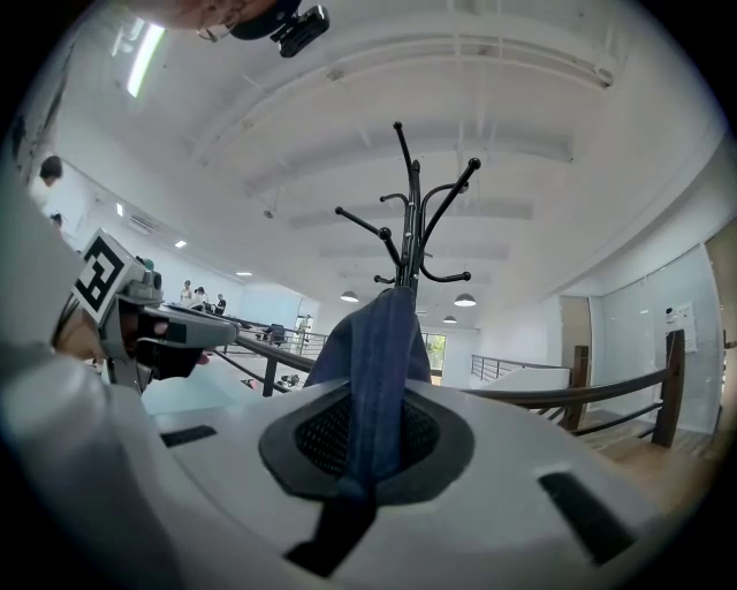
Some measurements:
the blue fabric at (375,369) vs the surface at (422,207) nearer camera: The blue fabric at (375,369)
